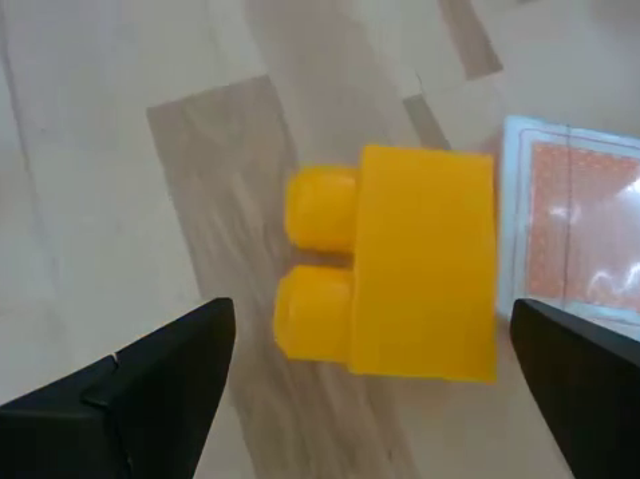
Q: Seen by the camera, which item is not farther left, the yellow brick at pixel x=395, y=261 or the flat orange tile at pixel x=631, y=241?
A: The flat orange tile
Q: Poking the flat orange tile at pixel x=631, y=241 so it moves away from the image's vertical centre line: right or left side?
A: Left
